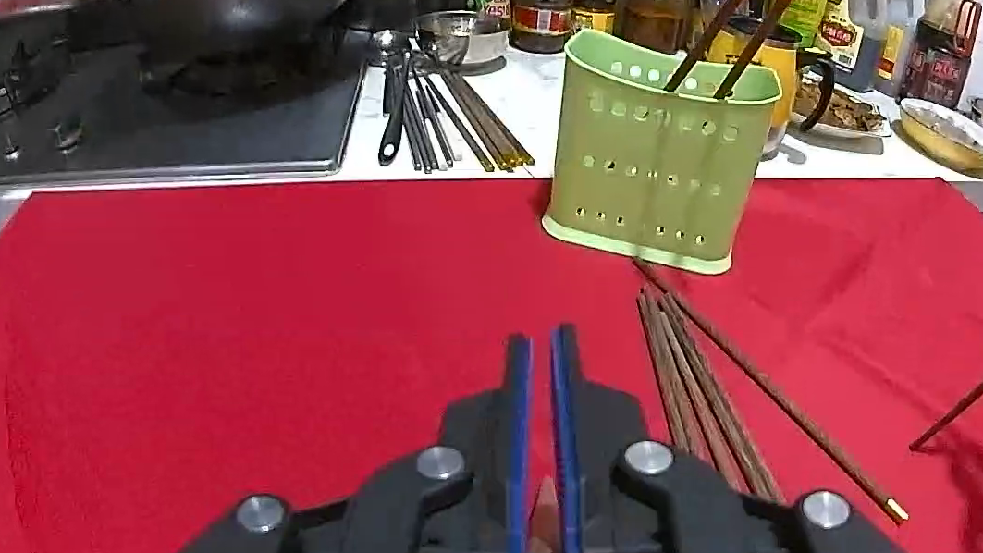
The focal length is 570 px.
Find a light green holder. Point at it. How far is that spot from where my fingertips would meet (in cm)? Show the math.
Where the fingertips would meet: at (532, 362), depth ~ 13.1 cm
Light green holder: at (660, 164), depth ~ 36.2 cm
Forward = object depth - fingertip depth = 36.2 - 13.1 = 23.1 cm
Right of the fingertips ~ 8.2 cm
Down from the fingertips ~ -6.7 cm
Straight-line distance = sqrt(forward**2 + right**2 + down**2) = sqrt(23.1**2 + 8.2**2 + (-6.7)**2) = 25.4 cm
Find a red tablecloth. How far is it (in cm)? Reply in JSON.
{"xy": [212, 330], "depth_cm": 29.5}
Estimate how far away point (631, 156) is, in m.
0.366
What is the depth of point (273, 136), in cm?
49.2
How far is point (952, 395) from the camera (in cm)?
29.7
